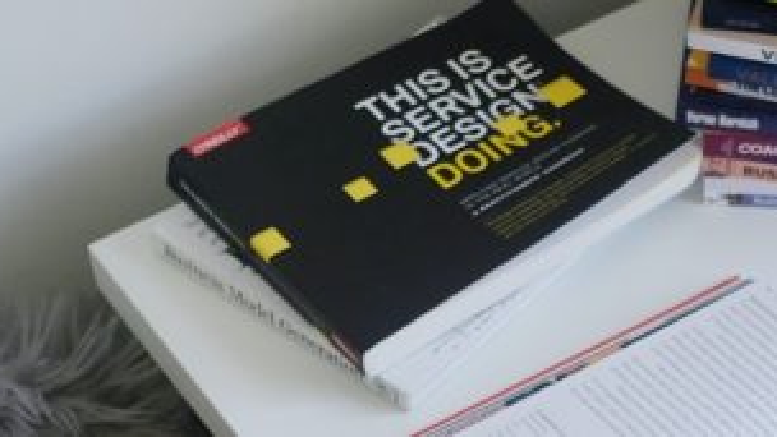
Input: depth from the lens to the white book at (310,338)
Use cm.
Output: 143.4 centimeters.
